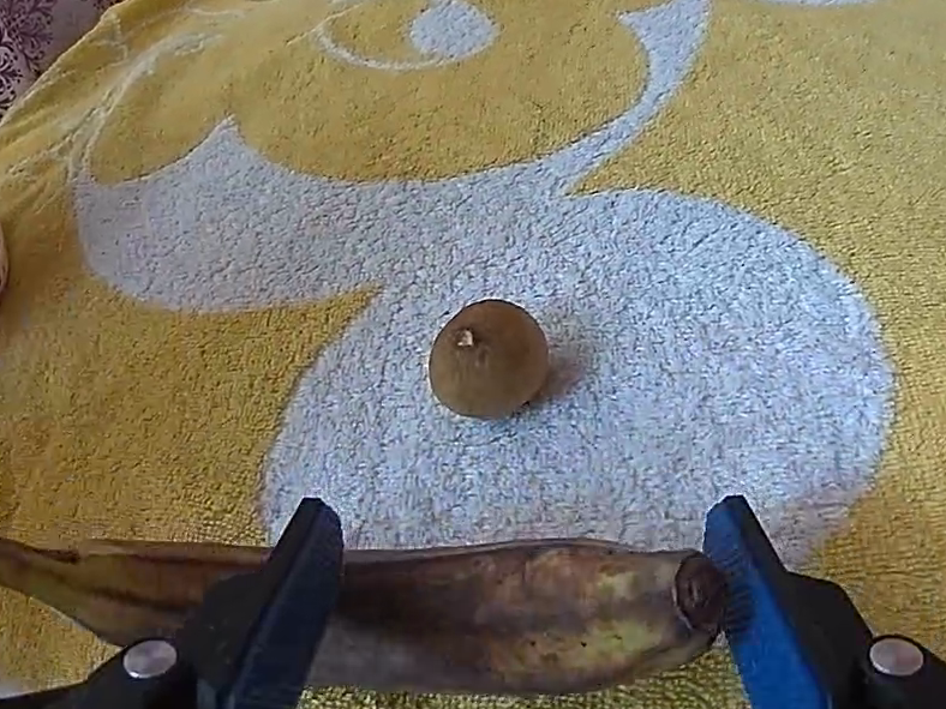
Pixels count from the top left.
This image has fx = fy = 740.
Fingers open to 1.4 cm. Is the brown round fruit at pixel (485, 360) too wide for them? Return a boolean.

True

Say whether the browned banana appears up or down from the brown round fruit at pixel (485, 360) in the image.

Down.

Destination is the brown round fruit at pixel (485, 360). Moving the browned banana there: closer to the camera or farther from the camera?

Farther.

